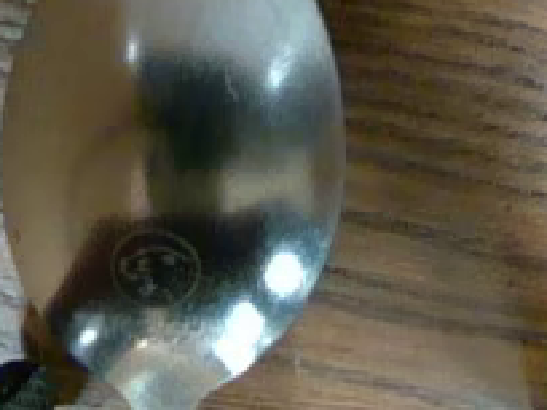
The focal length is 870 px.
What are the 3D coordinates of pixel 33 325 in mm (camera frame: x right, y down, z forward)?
(-26, 13, 97)

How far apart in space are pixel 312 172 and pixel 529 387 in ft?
0.142

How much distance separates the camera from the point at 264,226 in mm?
71

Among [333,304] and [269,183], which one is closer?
[269,183]

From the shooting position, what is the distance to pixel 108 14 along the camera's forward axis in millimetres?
66

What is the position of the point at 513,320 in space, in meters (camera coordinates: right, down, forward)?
(0.025, 0.012, 0.093)

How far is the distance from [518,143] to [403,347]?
28 mm

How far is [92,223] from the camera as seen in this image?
71mm

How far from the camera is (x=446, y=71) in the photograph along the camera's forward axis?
75 millimetres

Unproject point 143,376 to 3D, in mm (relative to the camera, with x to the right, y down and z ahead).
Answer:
(-11, 14, 77)

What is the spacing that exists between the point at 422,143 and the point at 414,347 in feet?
0.085

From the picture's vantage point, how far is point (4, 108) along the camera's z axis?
0.077 m

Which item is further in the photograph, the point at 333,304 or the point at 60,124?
the point at 333,304

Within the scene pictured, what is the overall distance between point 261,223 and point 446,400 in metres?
0.042

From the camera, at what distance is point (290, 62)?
67mm

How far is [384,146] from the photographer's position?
81 mm

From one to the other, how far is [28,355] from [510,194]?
55 mm

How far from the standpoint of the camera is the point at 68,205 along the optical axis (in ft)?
0.234

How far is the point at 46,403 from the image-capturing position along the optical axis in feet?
0.328
